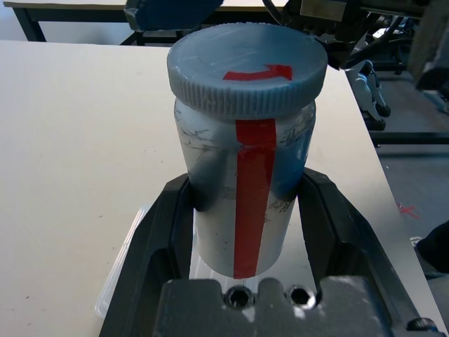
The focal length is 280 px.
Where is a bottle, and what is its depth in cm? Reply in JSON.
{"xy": [247, 81], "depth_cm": 7.4}
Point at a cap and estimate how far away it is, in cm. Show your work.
Location: (233, 70)
Edges: (168, 71), (325, 71)
Size in the image = 325 − 168 = 157 px
True size ≈ 4.5 cm
Depth = focal length × true size ÷ size in the image = 280 × 4.5 ÷ 157 = 8.0 cm
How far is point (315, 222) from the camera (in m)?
0.097
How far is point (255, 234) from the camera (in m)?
0.116
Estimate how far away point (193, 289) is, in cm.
6.3
